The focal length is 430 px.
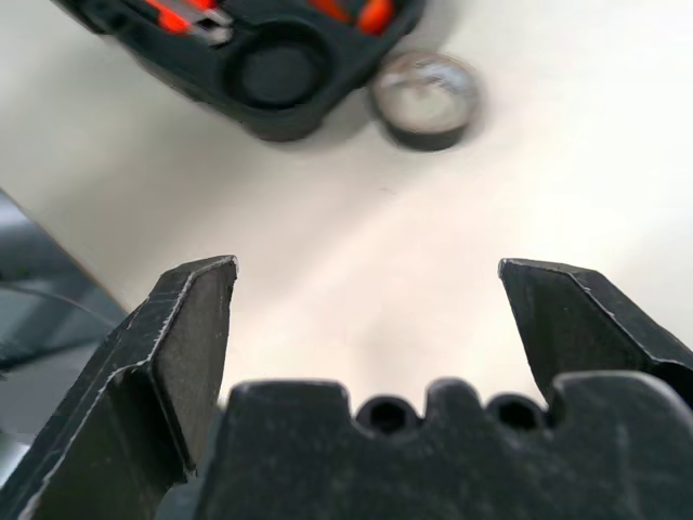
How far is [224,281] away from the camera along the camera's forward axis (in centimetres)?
9.4

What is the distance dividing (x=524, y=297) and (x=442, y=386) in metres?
0.04

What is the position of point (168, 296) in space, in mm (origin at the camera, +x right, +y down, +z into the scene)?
(-29, 7, 71)

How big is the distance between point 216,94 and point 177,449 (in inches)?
6.83

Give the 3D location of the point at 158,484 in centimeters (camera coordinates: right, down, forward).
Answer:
(-2.7, 3.4, 6.2)

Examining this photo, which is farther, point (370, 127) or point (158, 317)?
point (370, 127)

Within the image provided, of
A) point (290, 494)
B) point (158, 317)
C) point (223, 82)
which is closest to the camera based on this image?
point (290, 494)

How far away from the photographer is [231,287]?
0.10 m

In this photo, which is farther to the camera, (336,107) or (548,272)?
(336,107)

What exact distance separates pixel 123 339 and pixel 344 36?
194 mm

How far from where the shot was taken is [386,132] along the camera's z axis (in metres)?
0.21

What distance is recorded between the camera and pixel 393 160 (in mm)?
208

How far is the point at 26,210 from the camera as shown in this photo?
21.3cm

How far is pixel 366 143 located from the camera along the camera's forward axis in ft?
0.69

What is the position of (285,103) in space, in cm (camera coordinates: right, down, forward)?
(-2.8, -7.4, 20.7)

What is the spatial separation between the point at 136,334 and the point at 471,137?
0.19 metres

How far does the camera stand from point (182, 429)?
0.210 ft

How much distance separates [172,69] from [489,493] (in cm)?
21.8

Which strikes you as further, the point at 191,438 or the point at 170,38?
the point at 170,38

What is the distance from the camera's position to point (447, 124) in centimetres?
20.9

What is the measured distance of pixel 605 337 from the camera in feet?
0.22

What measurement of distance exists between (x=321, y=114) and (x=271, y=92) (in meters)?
0.03

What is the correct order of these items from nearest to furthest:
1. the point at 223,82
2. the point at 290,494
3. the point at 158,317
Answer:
1. the point at 290,494
2. the point at 158,317
3. the point at 223,82
